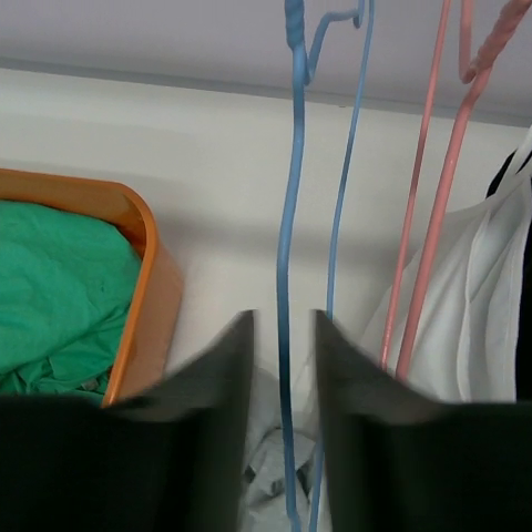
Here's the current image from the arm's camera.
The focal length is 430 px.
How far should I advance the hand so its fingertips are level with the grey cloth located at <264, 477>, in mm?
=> Approximately 34 mm.
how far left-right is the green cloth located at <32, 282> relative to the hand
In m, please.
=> Left 0.279 m.
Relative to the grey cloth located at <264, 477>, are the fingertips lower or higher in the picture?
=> Higher.
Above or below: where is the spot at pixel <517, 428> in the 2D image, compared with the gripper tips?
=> Below.
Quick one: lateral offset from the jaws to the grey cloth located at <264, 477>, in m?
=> Left 0.020 m.
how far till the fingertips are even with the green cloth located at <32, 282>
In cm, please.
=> Approximately 21.1 cm.
